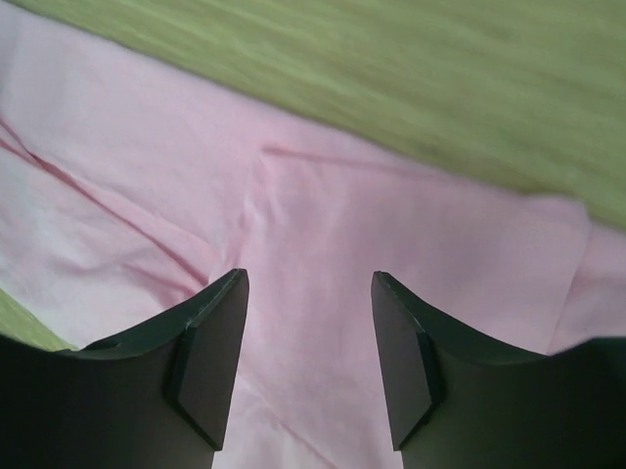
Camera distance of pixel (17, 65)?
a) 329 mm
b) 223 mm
a) 329 mm
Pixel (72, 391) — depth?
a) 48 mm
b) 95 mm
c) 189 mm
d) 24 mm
a) 48 mm
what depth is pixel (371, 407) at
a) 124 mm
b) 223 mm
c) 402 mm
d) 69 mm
b) 223 mm
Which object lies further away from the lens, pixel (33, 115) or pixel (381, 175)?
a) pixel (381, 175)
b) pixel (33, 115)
b) pixel (33, 115)
